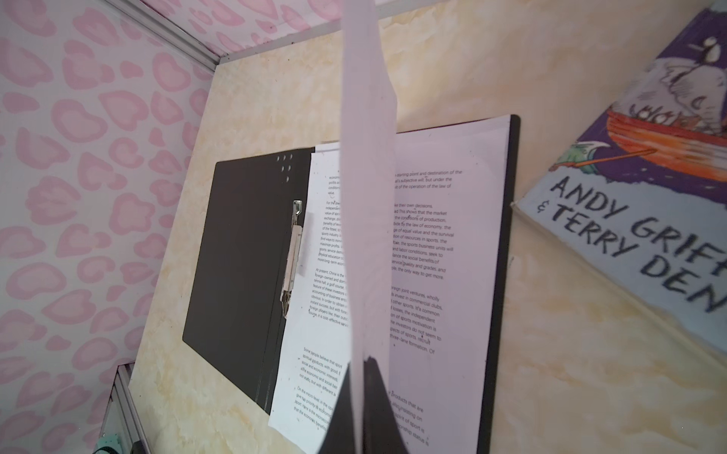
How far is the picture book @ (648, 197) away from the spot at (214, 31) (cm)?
68.0
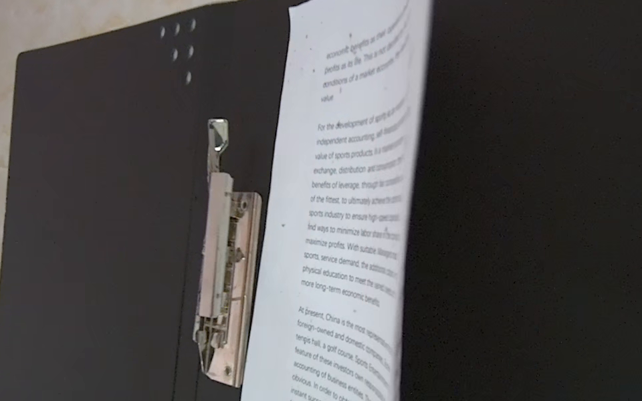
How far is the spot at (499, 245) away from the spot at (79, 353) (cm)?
30.5
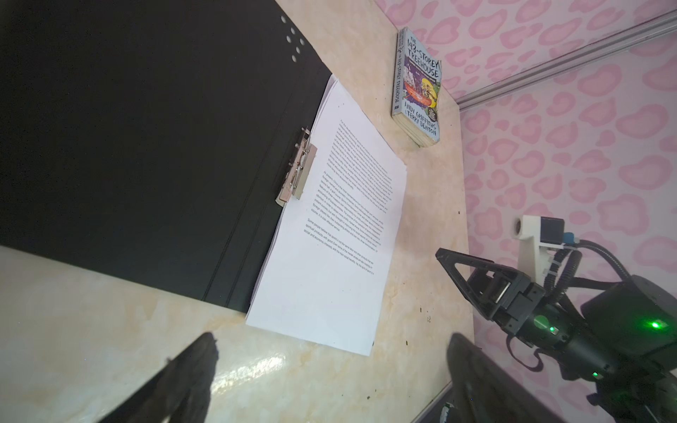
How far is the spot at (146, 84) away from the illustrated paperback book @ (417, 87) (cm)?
46.1
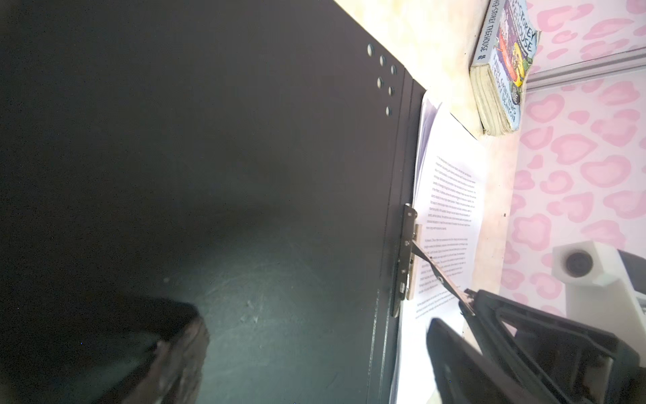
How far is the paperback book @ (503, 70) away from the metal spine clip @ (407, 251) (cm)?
30.6
